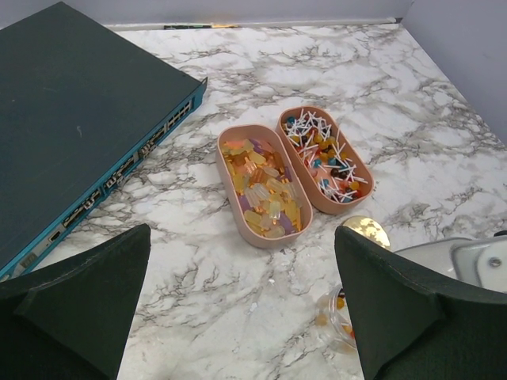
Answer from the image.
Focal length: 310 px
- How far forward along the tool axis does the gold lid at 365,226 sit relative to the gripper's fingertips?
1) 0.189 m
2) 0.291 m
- 1
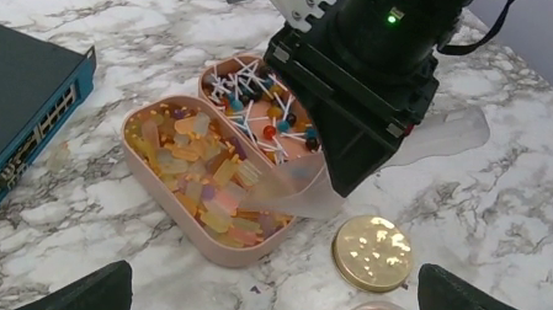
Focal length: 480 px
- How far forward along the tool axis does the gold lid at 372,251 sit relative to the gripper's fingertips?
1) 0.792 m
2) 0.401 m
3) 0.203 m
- 3
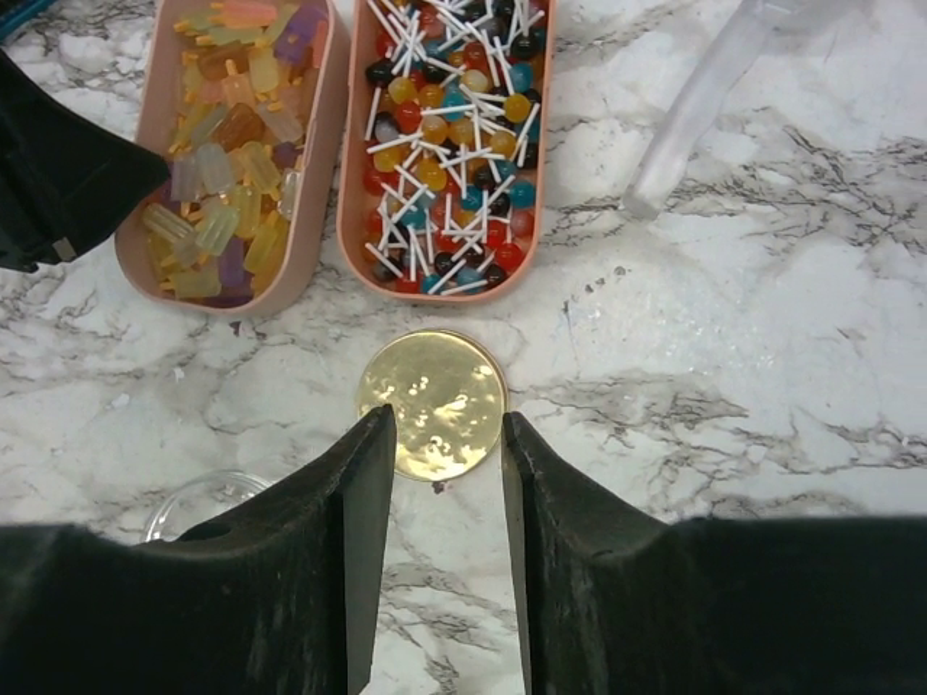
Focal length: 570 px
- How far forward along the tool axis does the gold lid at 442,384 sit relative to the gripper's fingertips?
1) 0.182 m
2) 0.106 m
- 2
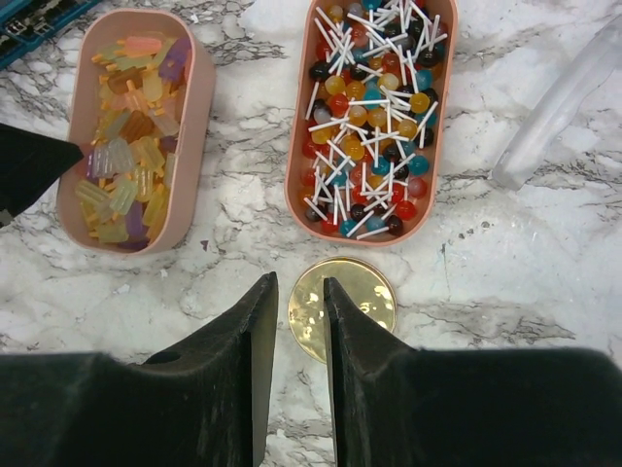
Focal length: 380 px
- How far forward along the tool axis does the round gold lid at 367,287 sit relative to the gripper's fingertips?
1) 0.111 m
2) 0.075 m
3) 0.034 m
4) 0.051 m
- 2
